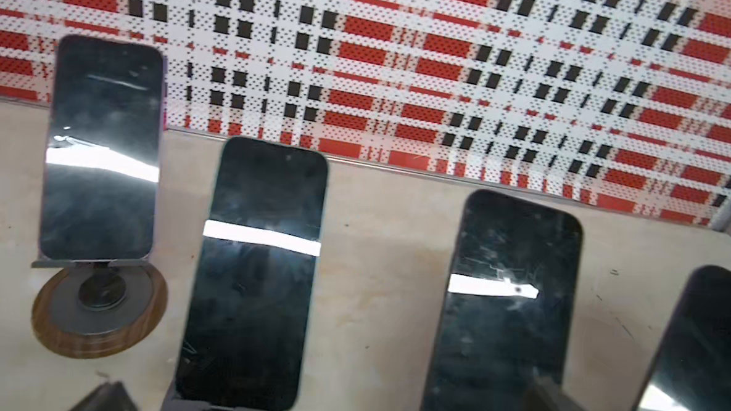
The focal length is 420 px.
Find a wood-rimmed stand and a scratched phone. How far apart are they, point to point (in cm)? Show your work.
Wood-rimmed stand: pixel (100, 307), depth ~ 31.4 cm
Scratched phone: pixel (503, 336), depth ~ 24.0 cm
Offset across the image ~ 27.2 cm
Depth offset = 31.4 - 24.0 = 7.4 cm
Total distance = sqrt(offset across the image**2 + depth offset**2) = sqrt(27.2**2 + 7.4**2) = 28.2 cm
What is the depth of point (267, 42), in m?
0.577
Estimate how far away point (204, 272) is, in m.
0.241
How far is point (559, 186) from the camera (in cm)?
70.4
